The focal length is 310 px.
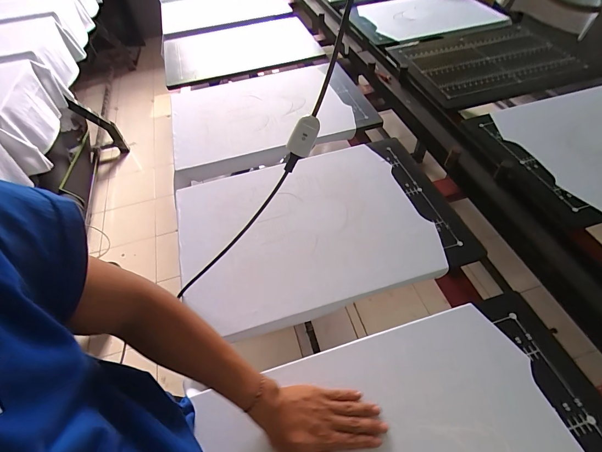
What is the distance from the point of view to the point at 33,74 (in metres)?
1.405

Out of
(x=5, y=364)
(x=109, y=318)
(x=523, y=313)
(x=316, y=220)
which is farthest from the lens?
(x=316, y=220)

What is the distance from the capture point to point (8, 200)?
0.775 feet

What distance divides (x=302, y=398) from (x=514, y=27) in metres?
1.585

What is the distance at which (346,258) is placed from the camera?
0.624m

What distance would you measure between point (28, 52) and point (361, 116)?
5.122 feet

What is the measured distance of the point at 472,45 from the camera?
45.38 inches

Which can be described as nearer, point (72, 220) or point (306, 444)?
point (72, 220)

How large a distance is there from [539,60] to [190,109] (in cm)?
121.4

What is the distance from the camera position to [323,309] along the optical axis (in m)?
0.568

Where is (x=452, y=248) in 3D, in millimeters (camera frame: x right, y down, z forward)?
(310, 47, 627)

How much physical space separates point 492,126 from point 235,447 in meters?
0.963

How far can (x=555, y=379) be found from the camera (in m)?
0.473

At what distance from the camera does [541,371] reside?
0.480m

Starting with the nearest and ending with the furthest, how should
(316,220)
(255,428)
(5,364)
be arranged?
(5,364)
(255,428)
(316,220)

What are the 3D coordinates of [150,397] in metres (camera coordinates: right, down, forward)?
(-0.176, 0.200, 0.358)

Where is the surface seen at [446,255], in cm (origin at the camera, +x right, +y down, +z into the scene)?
(29.2, 6.0, 61.6)

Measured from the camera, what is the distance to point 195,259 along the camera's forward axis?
0.665 meters

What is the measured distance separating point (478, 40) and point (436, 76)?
29.3cm

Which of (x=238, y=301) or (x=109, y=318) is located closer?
(x=109, y=318)

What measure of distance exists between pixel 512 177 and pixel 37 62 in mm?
1951

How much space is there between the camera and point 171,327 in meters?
0.378

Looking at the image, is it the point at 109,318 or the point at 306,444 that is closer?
the point at 109,318
